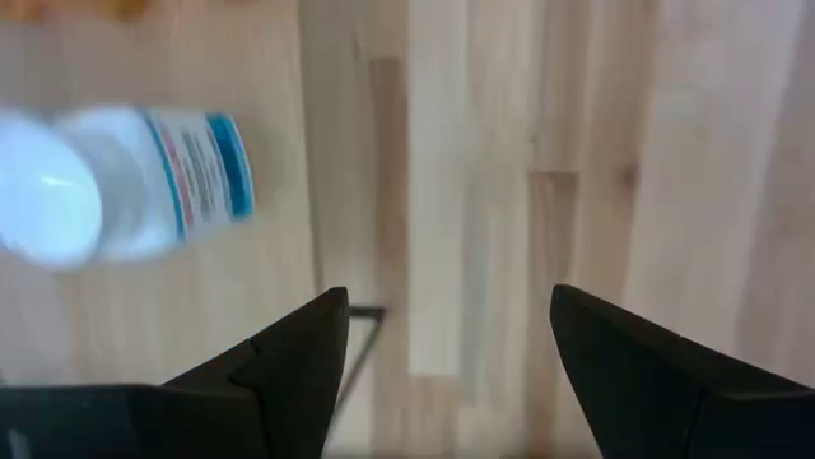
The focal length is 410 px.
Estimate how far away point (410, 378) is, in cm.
37.3
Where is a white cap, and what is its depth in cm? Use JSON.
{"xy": [49, 186], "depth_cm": 11.9}
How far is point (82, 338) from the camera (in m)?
0.227
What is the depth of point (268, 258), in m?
0.200
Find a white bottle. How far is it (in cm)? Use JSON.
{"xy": [125, 179], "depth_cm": 12.4}
